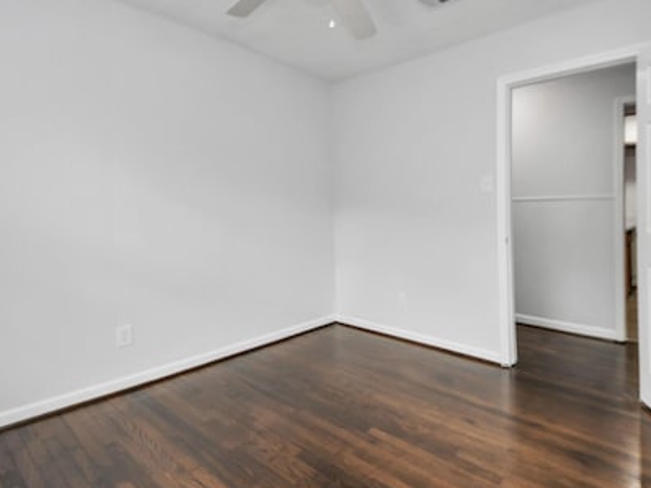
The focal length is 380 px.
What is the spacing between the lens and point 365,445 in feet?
6.28

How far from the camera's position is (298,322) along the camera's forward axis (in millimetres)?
3789

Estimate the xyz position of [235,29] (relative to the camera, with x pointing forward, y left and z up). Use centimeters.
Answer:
(293, 64, 161)

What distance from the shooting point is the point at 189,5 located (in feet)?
8.63

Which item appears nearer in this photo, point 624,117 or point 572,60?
point 572,60

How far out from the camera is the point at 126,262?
278 centimetres

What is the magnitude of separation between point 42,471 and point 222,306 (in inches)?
56.8

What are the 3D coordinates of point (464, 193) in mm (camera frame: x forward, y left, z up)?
(2934, -1148, 419)

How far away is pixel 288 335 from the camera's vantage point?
3.69 metres

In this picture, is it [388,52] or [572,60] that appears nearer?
[572,60]

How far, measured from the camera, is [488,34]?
2682mm

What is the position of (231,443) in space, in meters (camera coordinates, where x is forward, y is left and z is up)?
(2.07, 0.45, -1.00)

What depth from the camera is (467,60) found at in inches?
111

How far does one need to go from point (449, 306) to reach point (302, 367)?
1.28m

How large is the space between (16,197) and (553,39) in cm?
344

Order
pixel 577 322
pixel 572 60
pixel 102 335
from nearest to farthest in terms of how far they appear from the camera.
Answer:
pixel 572 60 → pixel 102 335 → pixel 577 322

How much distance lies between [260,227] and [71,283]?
1.36 metres

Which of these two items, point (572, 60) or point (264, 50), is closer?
point (572, 60)

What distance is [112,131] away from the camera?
2.68m

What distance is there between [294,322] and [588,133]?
10.7 ft

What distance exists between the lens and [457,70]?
290 centimetres

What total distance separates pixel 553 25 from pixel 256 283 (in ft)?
9.95

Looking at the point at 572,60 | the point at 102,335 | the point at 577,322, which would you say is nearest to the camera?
the point at 572,60
